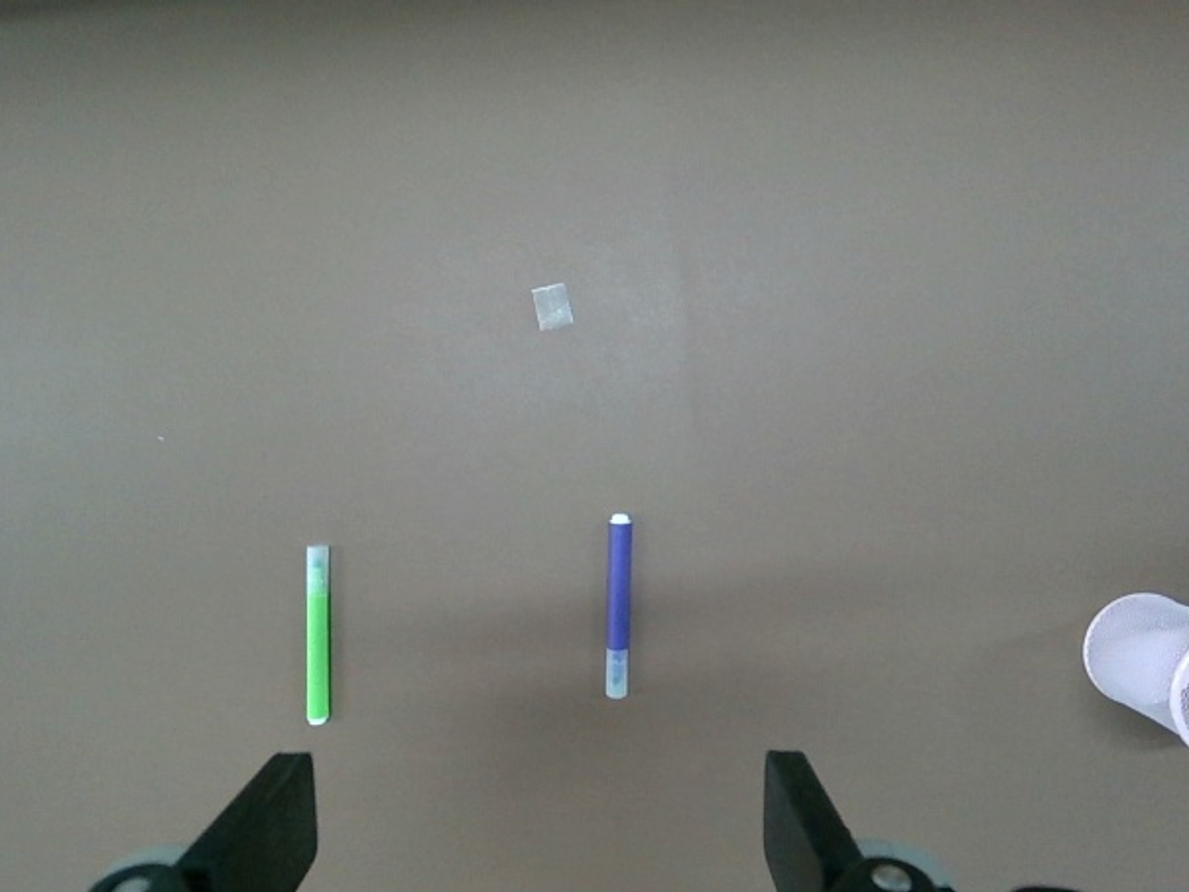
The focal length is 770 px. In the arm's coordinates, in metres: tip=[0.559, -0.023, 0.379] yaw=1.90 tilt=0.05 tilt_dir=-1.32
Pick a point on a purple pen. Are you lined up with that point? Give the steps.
Purple pen: pixel (619, 526)
Where the gripper would land: (601, 522)
Error right in the picture ≈ 0.013 m
Error up in the picture ≈ -0.002 m
Picture right, in the arm's axes = (cos(yaw), sin(yaw)) = (cos(1.90), sin(1.90)) = (-0.323, 0.946)
Picture up, in the arm's axes = (-sin(yaw), cos(yaw)) = (-0.946, -0.323)
Move = error right × picture right + error up × picture up = 0.013 × (-0.323, 0.946) + (-0.002) × (-0.946, -0.323) = (-0.002, 0.013) m
New position = tip + move = (0.559, -0.023) + (-0.002, 0.013) = (0.557, -0.010) m
Distance to move = √((-0.002)² + 0.013²) = 0.013 m
Lined up (within 0.02 m)? 0.013 < 0.02, so yes
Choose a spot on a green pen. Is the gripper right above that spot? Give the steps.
Green pen: pixel (317, 552)
Where the gripper would land: (601, 522)
Error right in the picture ≈ -0.207 m
Error up in the picture ≈ -0.018 m
Picture right, in the arm's axes = (cos(yaw), sin(yaw)) = (cos(1.90), sin(1.90)) = (-0.323, 0.946)
Picture up, in the arm's axes = (-sin(yaw), cos(yaw)) = (-0.946, -0.323)
Move = error right × picture right + error up × picture up = -0.207 × (-0.323, 0.946) + (-0.018) × (-0.946, -0.323) = (0.084, -0.190) m
New position = tip + move = (0.559, -0.023) + (0.084, -0.190) = (0.643, -0.213) m
Distance to move = √(0.084² + (-0.190)²) = 0.208 m
Lined up (within 0.02 m)? 0.208 ≥ 0.02, so no
